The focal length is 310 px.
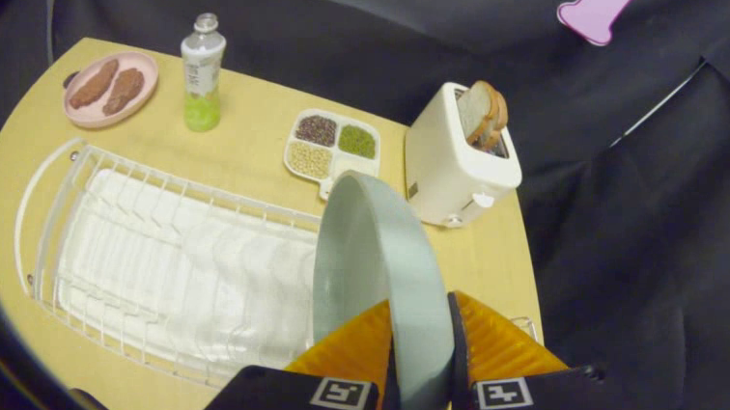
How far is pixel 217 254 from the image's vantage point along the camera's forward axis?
0.388m

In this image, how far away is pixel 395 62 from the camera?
0.596 meters

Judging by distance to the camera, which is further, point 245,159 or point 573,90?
point 573,90

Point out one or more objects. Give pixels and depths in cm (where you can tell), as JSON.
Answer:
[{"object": "white wire dish rack", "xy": [170, 264]}, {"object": "pale grey-green plate", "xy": [375, 256]}, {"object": "wooden table", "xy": [247, 112], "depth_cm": 54.3}, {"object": "white toaster", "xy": [455, 164], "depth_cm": 41.5}]

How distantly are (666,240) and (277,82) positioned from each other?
1062mm

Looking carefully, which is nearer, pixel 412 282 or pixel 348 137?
pixel 412 282

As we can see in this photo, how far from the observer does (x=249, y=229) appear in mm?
422

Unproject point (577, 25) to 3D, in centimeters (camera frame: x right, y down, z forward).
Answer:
(43.8, -44.4, 43.9)

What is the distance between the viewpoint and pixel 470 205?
466mm

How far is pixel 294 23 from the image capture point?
1.691ft

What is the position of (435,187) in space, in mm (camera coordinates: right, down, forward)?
(104, -29, 456)

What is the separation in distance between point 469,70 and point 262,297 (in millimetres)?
638

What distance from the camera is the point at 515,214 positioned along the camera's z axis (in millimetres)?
637

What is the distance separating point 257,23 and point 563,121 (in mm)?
820

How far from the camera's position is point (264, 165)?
0.492 metres

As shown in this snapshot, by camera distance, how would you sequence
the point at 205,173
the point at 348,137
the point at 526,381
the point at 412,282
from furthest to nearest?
1. the point at 348,137
2. the point at 205,173
3. the point at 412,282
4. the point at 526,381

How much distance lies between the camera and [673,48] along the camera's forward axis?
384 millimetres

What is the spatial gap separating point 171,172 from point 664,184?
107.7 centimetres
